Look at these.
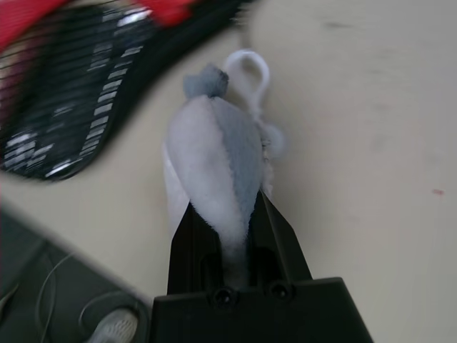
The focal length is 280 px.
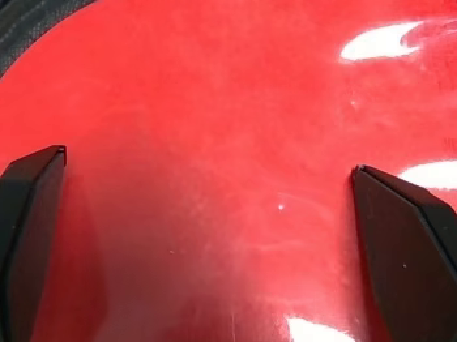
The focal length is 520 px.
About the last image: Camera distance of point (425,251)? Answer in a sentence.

Its depth is about 4.0 in.

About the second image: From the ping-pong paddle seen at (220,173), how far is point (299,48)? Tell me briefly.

approx 1.6 in

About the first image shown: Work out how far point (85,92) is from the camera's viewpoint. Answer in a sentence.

It's 7.3 in away.

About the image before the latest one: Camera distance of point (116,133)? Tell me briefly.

7.9 in.

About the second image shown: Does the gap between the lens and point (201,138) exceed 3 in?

Yes.

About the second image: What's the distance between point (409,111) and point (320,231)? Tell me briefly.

roughly 1.6 in

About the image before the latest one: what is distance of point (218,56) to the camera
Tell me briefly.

8.0 in.

